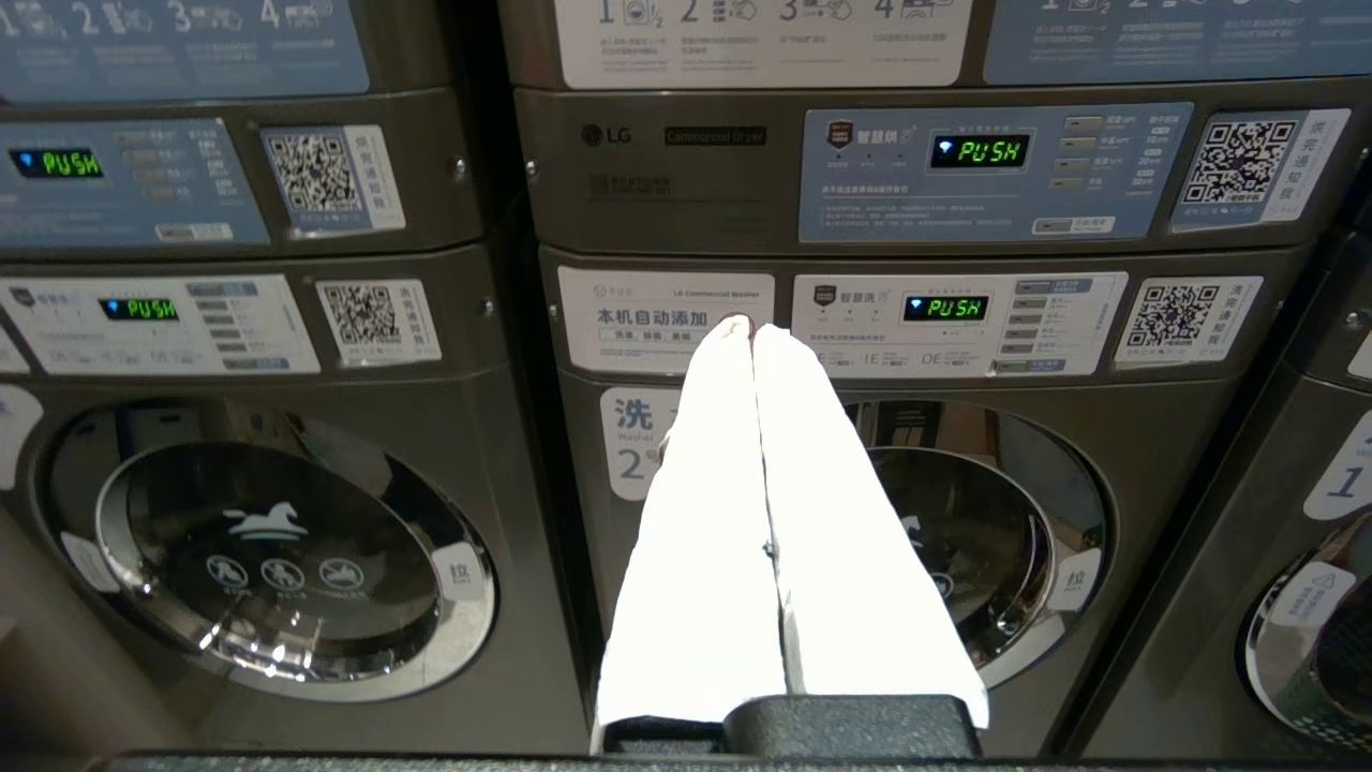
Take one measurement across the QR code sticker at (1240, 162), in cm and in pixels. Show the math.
True size ≈ 6.4 cm
Opposite edges: (1240, 121), (1240, 203)
Size in the image = 203 - 121 = 82 px
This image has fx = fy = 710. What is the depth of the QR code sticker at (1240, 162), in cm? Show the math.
Distance from the camera = focal length * true size / size in the image = 710 * 6.4 / 82 = 55.4 cm
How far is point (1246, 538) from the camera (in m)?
0.762
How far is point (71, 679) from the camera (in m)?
1.071
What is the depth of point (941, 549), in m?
0.809
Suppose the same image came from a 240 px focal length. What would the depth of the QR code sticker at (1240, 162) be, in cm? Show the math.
Distance from the camera = focal length * true size / size in the image = 240 * 6.4 / 82 = 18.7 cm
